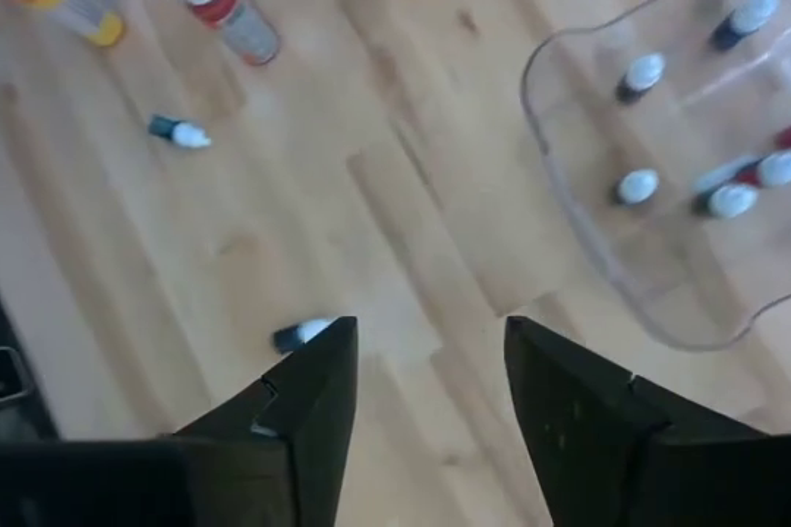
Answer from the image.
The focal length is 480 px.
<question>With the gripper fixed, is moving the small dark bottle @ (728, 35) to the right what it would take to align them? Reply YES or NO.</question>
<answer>NO</answer>
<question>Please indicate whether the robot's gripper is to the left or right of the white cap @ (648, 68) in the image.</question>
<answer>left</answer>
